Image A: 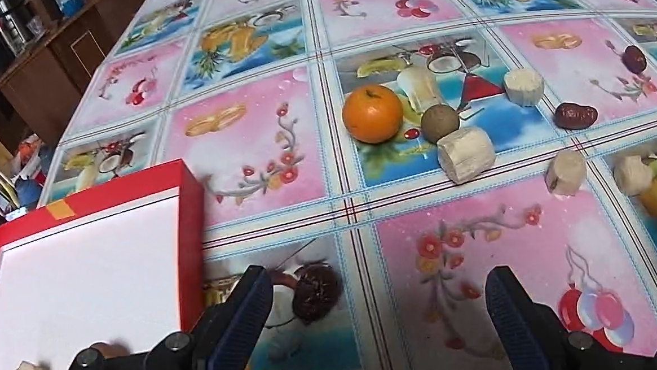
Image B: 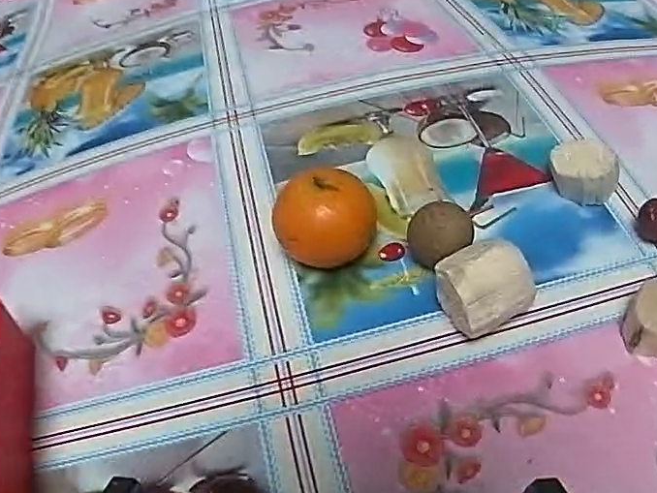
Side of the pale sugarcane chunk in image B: right.
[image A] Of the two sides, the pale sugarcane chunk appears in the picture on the right.
